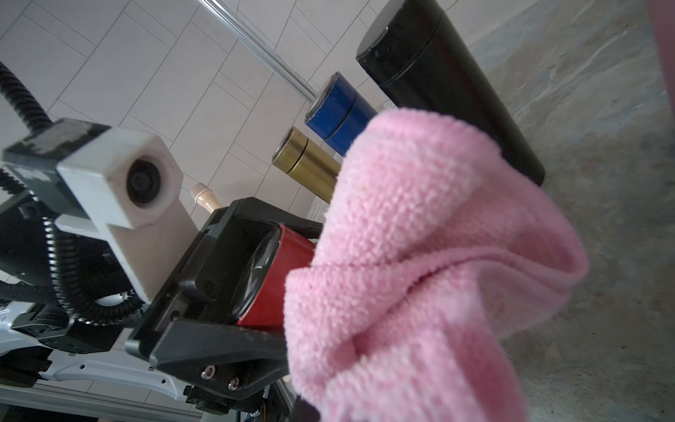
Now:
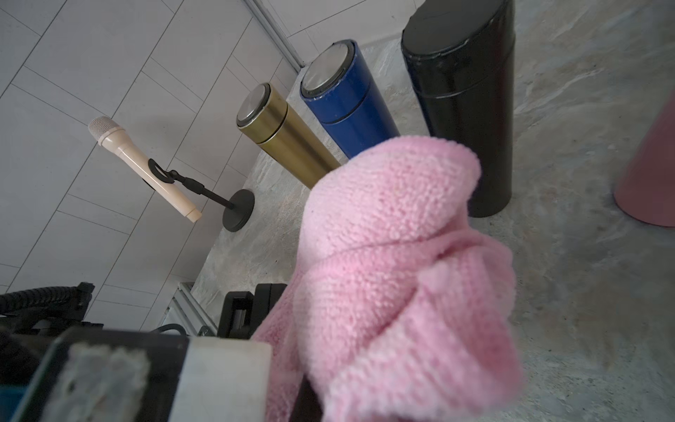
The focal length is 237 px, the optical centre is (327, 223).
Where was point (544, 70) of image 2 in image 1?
[567, 50]
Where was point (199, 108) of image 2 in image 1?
[266, 171]
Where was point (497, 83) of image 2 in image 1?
[439, 53]
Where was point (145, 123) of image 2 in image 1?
[228, 187]
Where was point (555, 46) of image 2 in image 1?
[577, 26]
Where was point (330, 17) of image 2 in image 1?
[362, 81]
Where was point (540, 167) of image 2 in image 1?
[576, 138]
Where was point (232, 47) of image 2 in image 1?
[291, 124]
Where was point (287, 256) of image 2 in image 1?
hidden
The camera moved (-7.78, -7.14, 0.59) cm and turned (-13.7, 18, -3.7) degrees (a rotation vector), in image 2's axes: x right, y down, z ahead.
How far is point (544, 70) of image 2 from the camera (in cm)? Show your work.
Match in image 1: (567, 50)
Lens distortion: small, but non-square pixels can throw off triangulation
Estimated depth ≈ 33.1 cm
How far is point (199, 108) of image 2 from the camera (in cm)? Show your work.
Match in image 1: (266, 171)
Lens distortion: small, but non-square pixels can throw off triangulation
Estimated depth ≈ 63.6 cm
